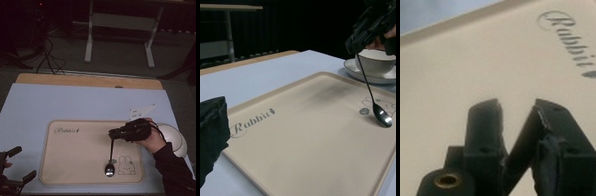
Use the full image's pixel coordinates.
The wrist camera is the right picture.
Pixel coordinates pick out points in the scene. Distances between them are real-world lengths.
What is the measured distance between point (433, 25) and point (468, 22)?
0.122ft

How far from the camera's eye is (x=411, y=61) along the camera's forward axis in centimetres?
33.6

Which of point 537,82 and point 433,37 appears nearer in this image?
point 537,82

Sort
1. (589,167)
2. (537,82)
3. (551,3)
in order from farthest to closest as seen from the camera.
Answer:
(551,3), (537,82), (589,167)

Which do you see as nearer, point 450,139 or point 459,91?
point 450,139

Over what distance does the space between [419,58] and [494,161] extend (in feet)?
0.911

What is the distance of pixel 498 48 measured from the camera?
0.323m

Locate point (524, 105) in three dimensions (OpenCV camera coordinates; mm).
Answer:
(21, 6, 272)

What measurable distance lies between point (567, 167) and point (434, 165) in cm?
18.9

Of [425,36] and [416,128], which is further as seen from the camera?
[425,36]

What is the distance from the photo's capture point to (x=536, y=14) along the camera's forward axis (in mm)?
344

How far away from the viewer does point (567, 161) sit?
76 millimetres

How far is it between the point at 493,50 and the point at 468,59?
0.025 metres

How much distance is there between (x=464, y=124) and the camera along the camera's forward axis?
272 mm

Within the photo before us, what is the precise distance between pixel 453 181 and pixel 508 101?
206 millimetres

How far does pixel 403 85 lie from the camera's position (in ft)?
1.035

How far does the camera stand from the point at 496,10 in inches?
13.93

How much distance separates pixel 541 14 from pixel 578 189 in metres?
0.286

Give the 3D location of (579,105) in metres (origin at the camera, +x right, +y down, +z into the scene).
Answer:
(0.063, 0.006, 0.261)

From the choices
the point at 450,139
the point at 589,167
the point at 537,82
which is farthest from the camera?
the point at 537,82

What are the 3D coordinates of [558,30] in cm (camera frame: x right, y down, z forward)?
(5.6, -6.4, 32.3)

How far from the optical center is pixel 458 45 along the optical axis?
1.111 feet

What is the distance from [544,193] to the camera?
0.290 ft
